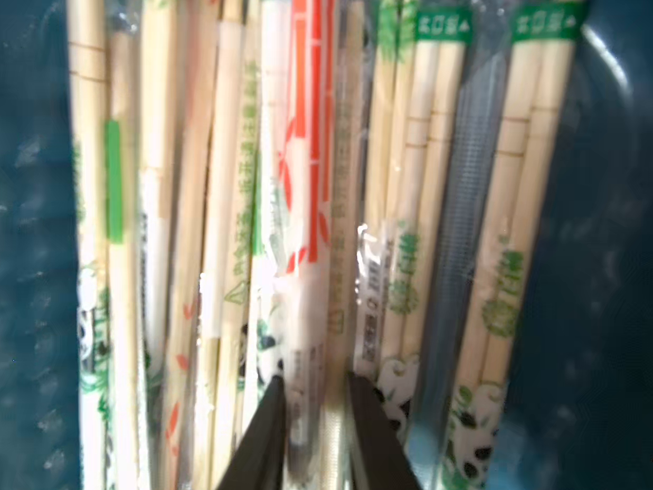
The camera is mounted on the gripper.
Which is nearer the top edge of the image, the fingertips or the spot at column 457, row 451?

The fingertips.

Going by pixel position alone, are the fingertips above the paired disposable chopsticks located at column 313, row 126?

No.

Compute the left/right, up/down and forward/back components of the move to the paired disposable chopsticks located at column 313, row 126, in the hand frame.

0.3 centimetres left, 6.7 centimetres up, 0.8 centimetres forward.

